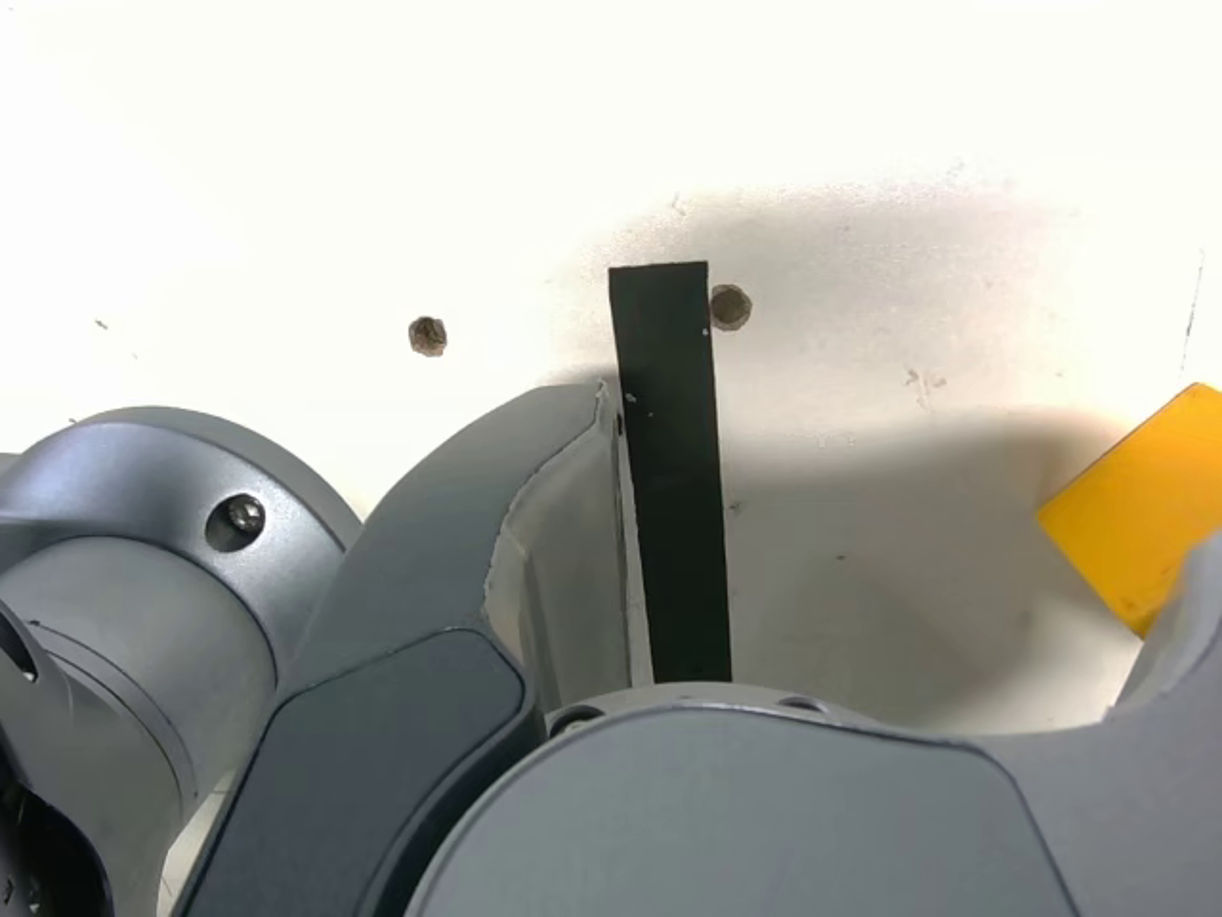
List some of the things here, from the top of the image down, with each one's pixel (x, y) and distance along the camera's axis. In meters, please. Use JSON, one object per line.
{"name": "black strip", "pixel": [661, 329], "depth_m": 0.154}
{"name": "yellow block", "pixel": [1129, 522], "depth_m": 0.140}

